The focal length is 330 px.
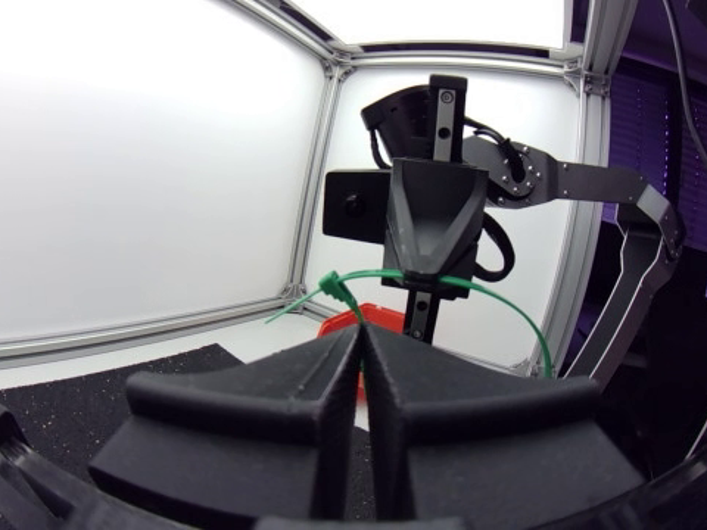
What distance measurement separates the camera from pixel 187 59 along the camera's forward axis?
1.735 ft

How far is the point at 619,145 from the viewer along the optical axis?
176.9 centimetres

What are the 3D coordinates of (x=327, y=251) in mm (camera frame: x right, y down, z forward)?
(-75, -40, 970)

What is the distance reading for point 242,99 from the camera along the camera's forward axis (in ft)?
2.261

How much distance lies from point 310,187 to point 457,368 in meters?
0.935

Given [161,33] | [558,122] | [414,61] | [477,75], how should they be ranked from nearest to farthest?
[161,33] → [558,122] → [477,75] → [414,61]

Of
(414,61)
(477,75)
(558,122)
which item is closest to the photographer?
(558,122)

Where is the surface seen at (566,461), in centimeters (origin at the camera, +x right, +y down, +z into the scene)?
(2.7, 2.7, 3.2)

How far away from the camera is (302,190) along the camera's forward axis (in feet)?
3.164

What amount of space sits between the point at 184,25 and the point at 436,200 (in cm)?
68.2

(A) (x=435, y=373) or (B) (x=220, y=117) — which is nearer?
(A) (x=435, y=373)

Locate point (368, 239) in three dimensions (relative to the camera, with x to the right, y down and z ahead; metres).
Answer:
(0.010, -0.016, 0.213)

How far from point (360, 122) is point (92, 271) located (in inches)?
30.42

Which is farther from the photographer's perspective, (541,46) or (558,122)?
(558,122)

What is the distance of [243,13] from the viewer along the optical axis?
59.1cm

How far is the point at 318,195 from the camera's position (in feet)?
3.162

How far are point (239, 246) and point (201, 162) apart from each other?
244mm

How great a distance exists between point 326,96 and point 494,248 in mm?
643

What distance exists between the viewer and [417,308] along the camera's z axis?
200 millimetres

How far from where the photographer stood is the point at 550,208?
26.01 inches

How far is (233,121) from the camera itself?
0.690 meters

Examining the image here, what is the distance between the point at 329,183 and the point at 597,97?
0.727 meters

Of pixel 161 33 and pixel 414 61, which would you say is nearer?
pixel 161 33
